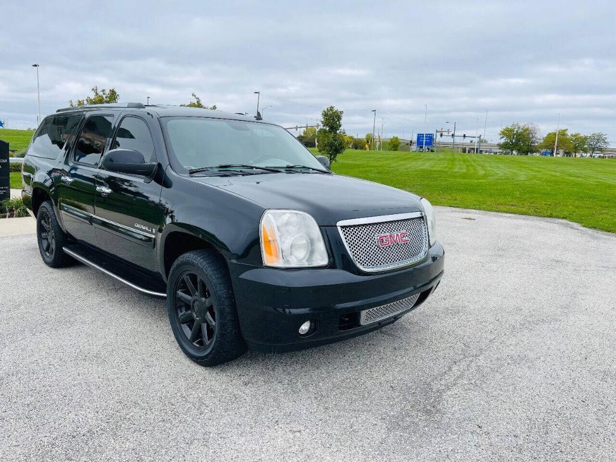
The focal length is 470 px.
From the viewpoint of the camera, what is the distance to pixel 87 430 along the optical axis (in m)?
2.49

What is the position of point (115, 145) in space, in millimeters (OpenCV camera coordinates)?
(-1728, -763, 4242)

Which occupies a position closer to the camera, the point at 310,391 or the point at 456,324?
the point at 310,391

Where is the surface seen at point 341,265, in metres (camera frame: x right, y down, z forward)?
(0.20, 0.21, 2.82)

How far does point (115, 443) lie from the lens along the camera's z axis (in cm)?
240

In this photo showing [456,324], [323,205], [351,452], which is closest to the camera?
[351,452]

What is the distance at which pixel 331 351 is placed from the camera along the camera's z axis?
3537mm

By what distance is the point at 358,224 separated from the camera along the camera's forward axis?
2.95 metres

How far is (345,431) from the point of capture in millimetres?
2555

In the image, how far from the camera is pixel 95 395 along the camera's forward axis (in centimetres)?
283

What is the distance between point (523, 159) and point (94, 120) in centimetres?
6819

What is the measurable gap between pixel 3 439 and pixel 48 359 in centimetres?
93

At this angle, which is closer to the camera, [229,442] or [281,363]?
[229,442]

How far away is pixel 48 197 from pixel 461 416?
4.94 m

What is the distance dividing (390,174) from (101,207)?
27080 mm

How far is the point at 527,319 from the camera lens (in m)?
4.32

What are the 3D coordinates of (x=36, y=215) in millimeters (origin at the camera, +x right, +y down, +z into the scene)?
(-3264, -192, 5703)

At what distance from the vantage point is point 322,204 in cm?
297

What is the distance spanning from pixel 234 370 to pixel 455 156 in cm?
6853

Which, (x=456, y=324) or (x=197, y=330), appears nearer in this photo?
(x=197, y=330)

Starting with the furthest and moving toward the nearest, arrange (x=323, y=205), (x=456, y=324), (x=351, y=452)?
(x=456, y=324)
(x=323, y=205)
(x=351, y=452)

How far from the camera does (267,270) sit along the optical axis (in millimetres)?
2727

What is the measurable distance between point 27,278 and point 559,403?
514 cm
